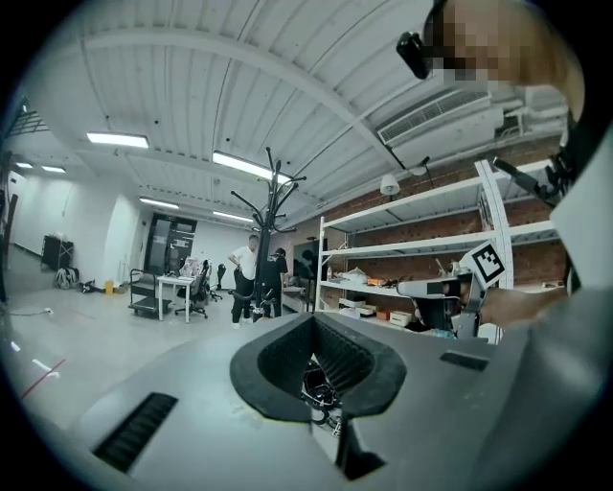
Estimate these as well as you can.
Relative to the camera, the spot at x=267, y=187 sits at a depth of 274 cm.
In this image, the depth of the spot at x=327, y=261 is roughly 221 cm.
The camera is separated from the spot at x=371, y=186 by 221 cm.
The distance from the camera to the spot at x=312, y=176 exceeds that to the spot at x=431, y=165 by 123 cm.
